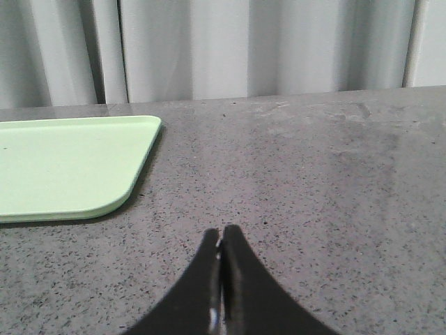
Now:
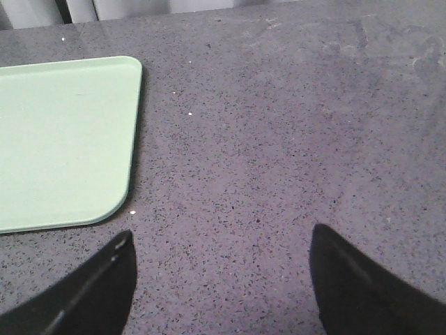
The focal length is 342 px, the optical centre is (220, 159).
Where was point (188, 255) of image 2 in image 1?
[185, 247]
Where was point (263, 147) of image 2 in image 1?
[272, 173]
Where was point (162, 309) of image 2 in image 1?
[146, 292]
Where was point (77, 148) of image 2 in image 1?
[87, 170]
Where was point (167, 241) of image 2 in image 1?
[163, 236]
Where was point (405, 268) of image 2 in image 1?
[440, 263]
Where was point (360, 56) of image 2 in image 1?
[365, 121]
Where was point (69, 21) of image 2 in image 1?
[103, 103]
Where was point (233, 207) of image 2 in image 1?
[238, 212]
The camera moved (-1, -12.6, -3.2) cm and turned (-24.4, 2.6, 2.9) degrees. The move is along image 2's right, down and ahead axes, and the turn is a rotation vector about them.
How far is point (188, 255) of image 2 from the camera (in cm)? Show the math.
In image 1: (185, 247)
Lens distortion: small
Without the rotation = (185, 247) rotated by (24.4, -2.6, -2.9) degrees = (171, 101)
Disparity in y = 101 - 255 = -154 px
Pixels from centre = 101 - 159 = -58 px
Depth = (focal length * move down - pixels from centre * move ahead) / disparity = (342 * (-12.6) - (-58) * (-3.2)) / (-154) = (-4309.2 - 185.6) / (-154) = -4494.8 / (-154) = 29.2 cm
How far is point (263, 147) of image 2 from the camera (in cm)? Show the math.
In image 1: (272, 173)
Lens distortion: small
Without the rotation = (272, 173) rotated by (24.4, -2.6, -2.9) degrees = (256, 18)
Disparity in y = 18 - 147 = -129 px
Pixels from centre = 18 - 159 = -141 px
Depth = (focal length * move down - pixels from centre * move ahead) / disparity = (342 * (-12.6) - (-141) * (-3.2)) / (-129) = (-4309.2 - 451.2) / (-129) = -4760.4 / (-129) = 36.9 cm
